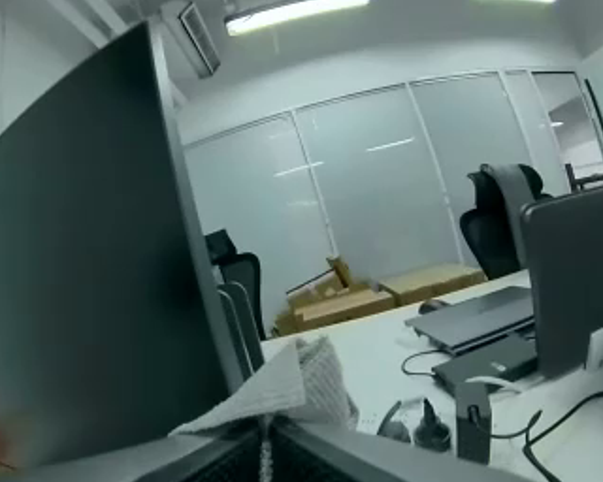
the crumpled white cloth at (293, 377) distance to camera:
9.4 centimetres
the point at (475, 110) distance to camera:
276.2 centimetres
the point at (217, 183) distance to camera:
279.5 centimetres
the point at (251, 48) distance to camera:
282.2 centimetres
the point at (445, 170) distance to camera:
275.4 centimetres
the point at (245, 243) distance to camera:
277.9 centimetres
